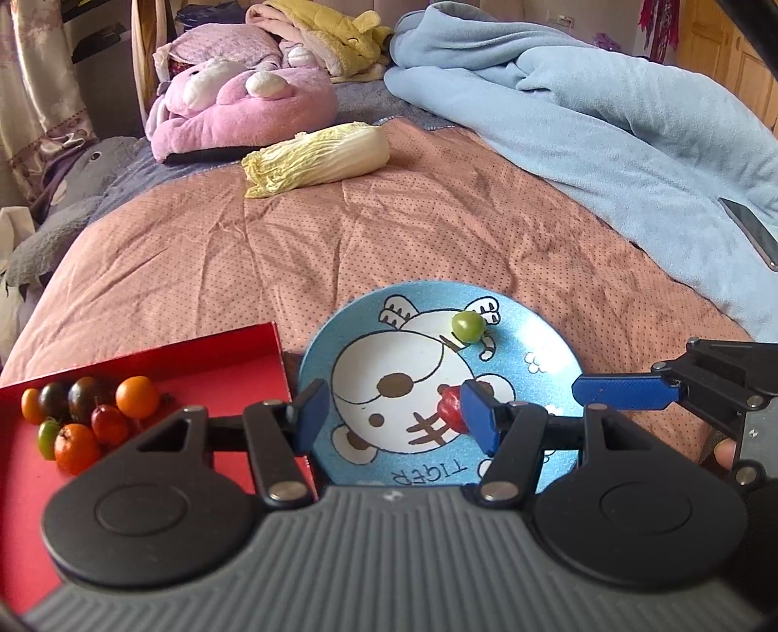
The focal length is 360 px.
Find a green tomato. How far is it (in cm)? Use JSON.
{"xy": [468, 328], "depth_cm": 28.0}
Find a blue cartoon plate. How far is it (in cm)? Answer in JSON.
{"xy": [545, 341], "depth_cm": 27.0}
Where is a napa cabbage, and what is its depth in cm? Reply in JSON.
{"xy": [316, 161], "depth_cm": 44.8}
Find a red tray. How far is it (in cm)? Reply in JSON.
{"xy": [146, 353], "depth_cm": 23.4}
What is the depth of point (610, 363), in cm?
27.1
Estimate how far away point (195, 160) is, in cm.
52.4
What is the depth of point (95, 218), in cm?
48.7
